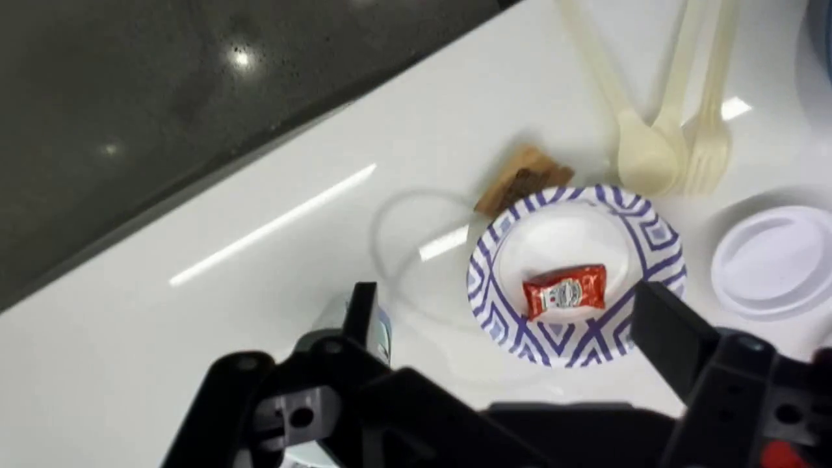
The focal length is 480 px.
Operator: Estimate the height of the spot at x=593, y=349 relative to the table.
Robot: 27 mm.
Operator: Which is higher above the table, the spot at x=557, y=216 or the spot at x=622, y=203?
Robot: The spot at x=622, y=203.
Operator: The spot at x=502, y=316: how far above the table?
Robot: 22 mm.
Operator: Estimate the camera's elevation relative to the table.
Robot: 326 mm.
